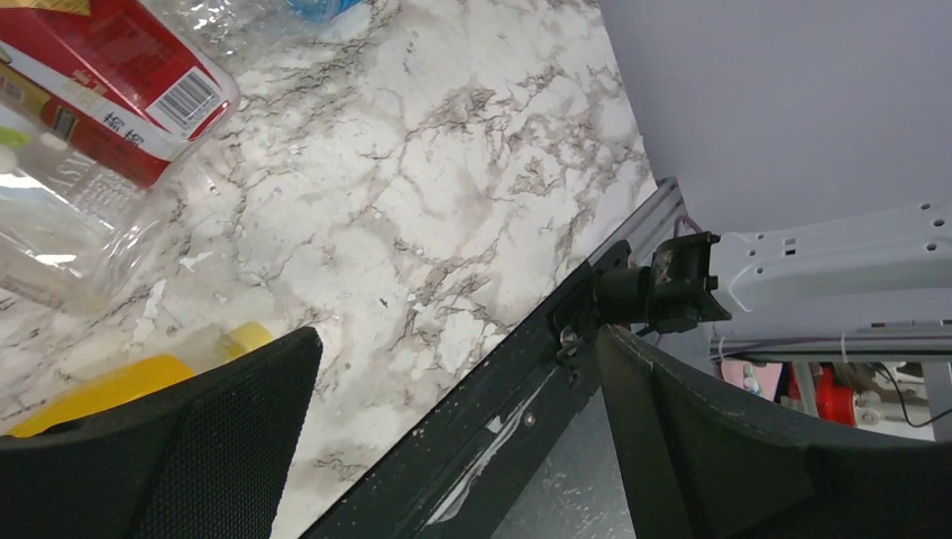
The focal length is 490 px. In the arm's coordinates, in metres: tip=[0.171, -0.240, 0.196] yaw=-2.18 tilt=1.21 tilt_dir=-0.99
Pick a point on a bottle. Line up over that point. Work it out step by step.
Bottle: at (212, 347)
Spot straight below the gripper: (235, 348)
Error right in the picture ~ -0.014 m
Error up in the picture ~ 0.001 m
Picture right, in the arm's axes = (cos(yaw), sin(yaw)) = (cos(-2.18), sin(-2.18)) = (-0.572, -0.820)
Picture up, in the arm's axes = (-sin(yaw), cos(yaw)) = (0.820, -0.572)
Move = error right * picture right + error up * picture up = -0.014 * (-0.572, -0.820) + 0.001 * (0.820, -0.572) = (0.009, 0.011) m
New position = tip + move = (0.171, -0.240) + (0.009, 0.011) = (0.180, -0.229) m
Distance to move = sqrt(0.009**2 + 0.011**2) = 0.014 m
Lined up to begin with (within 0.02 m)? 0.014 < 0.02, so yes
